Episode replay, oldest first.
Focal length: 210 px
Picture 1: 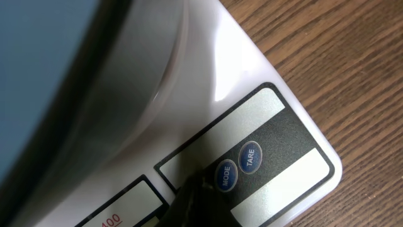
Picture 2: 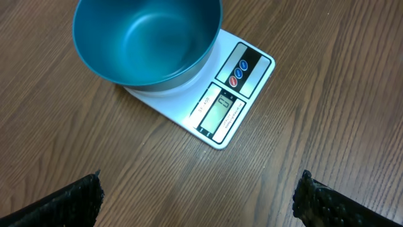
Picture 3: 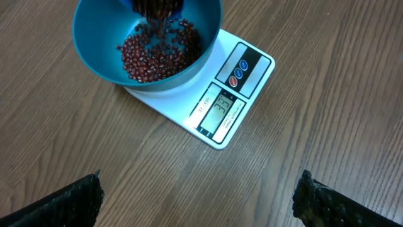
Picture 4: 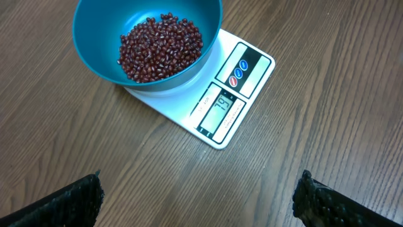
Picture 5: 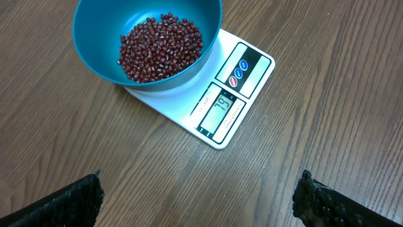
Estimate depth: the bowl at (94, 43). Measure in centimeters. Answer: Looking through the camera, the bowl at (94, 43) is about 24.9 centimetres away.
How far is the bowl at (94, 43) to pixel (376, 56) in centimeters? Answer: The distance of the bowl at (94, 43) from pixel (376, 56) is about 38.9 centimetres.
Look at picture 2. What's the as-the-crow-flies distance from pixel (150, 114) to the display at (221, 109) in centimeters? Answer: Between pixel (150, 114) and the display at (221, 109), the distance is 10.5 centimetres.
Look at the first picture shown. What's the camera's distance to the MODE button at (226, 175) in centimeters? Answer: The MODE button at (226, 175) appears at a camera distance of 9.7 centimetres.
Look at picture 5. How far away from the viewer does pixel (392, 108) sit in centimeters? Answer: The estimated depth of pixel (392, 108) from the camera is 27.4 centimetres.
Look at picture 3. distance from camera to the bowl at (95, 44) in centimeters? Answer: Judging by eye, the bowl at (95, 44) is 25.0 centimetres from the camera.
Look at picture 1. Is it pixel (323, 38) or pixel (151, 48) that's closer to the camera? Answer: Of pixel (151, 48) and pixel (323, 38), the one nearer the lens is pixel (151, 48).
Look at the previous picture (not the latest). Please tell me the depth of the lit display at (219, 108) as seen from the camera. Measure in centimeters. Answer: The distance from the camera to the lit display at (219, 108) comes out to 27.6 centimetres.
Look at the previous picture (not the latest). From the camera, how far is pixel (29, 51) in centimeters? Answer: Along the camera's viewing axis, pixel (29, 51) is 35.0 centimetres out.
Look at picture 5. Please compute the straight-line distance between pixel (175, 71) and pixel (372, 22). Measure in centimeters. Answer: The distance from pixel (175, 71) to pixel (372, 22) is 31.1 centimetres.
